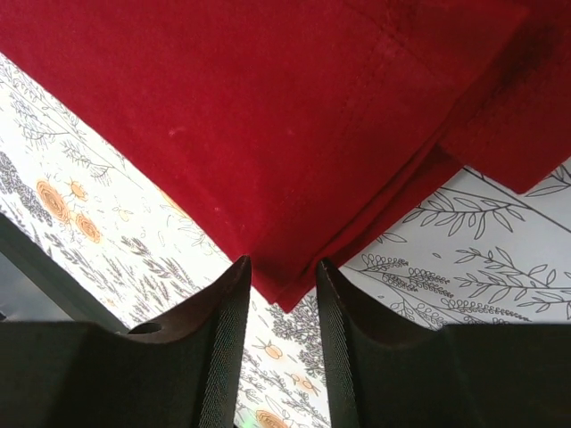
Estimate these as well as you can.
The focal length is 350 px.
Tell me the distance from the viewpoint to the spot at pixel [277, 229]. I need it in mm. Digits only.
150
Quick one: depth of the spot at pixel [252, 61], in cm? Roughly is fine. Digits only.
12
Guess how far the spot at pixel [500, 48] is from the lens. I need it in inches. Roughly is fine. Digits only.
3
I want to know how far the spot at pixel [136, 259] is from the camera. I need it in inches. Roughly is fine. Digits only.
10
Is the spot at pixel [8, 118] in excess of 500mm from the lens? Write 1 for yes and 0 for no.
0
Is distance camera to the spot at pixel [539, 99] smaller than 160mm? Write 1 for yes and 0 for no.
1
